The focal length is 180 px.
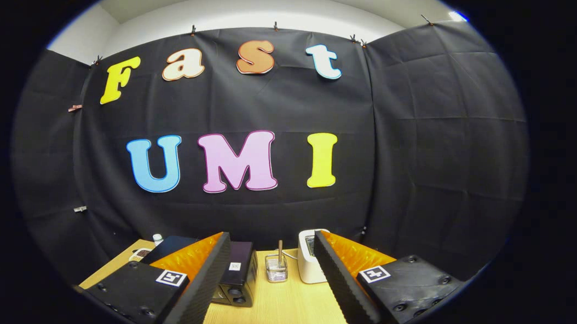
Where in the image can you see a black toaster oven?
(238,278)

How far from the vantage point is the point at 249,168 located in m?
0.762

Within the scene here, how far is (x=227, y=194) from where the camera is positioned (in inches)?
29.83

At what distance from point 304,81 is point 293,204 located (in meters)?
0.686

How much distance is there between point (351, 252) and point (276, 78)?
840 mm

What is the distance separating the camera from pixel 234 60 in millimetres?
692

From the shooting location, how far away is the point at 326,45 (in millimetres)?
797

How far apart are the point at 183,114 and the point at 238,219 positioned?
61.6 centimetres

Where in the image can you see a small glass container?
(276, 269)

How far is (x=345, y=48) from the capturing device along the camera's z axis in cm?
82.6

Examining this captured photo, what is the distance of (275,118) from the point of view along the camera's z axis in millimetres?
777

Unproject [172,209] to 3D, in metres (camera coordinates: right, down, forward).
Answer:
(-0.549, 0.266, 0.699)

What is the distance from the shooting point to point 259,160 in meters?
0.768

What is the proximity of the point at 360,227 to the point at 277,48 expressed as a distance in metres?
1.233

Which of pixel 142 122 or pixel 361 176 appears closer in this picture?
pixel 142 122

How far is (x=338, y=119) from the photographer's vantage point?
0.855m

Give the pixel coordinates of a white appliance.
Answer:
(309, 256)

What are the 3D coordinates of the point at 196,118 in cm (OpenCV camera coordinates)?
(-40.0, -21.9, 69.5)

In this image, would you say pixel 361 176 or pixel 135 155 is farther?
pixel 361 176

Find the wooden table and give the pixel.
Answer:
[280, 311]
